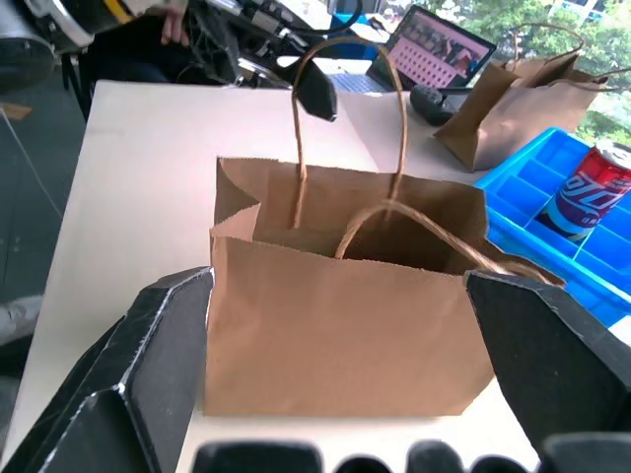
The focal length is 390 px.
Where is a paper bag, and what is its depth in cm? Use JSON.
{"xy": [369, 332], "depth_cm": 24.2}
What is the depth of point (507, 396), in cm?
8.6
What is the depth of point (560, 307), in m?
0.072
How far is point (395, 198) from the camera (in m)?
0.298
